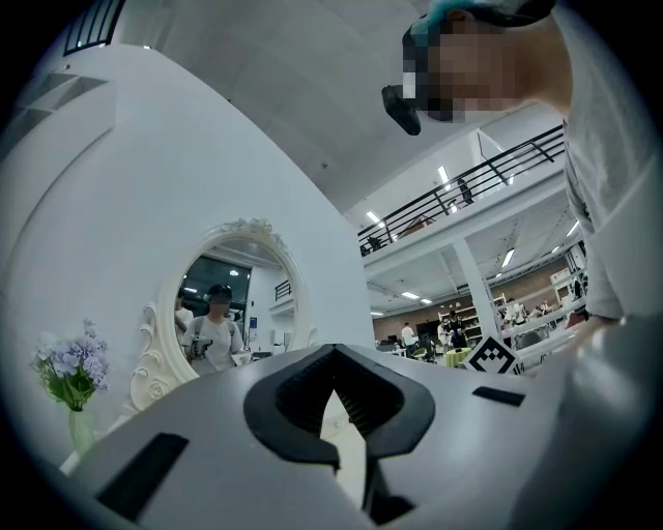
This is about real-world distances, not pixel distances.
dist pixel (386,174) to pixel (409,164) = 0.72 meters
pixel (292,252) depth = 0.75 meters
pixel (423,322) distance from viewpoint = 6.49 meters
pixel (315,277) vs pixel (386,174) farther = pixel (386,174)
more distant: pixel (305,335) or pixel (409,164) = pixel (409,164)
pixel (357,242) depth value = 1.43 meters
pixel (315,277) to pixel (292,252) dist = 0.18 meters
